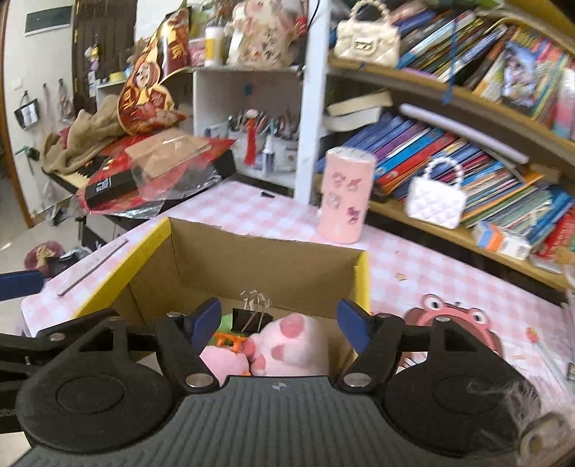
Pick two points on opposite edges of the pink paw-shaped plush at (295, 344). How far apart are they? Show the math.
Physical span ≈ 7.3 cm
Opposite edges: (254, 346), (328, 343)
Apparent span = √((328 − 254)² + (346 − 343)²) = 74 px
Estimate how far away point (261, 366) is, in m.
0.239
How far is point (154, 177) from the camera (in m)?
0.568
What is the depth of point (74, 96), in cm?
164.3
